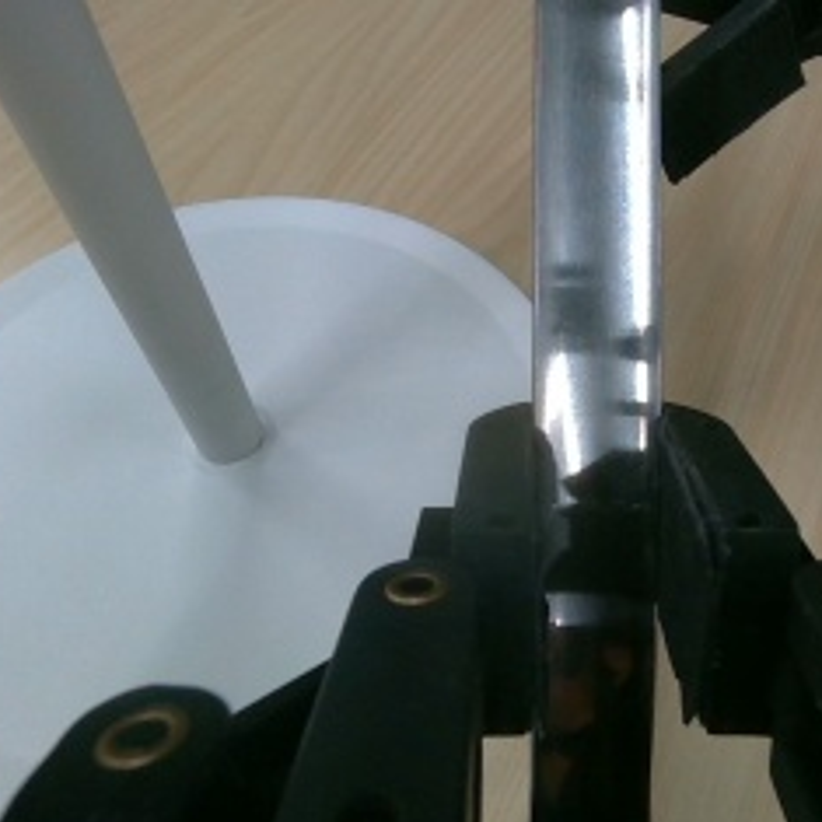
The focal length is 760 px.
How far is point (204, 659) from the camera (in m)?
0.187
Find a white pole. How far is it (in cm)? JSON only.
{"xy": [33, 43], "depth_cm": 11.6}
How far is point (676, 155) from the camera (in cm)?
17.7
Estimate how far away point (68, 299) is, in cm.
25.1
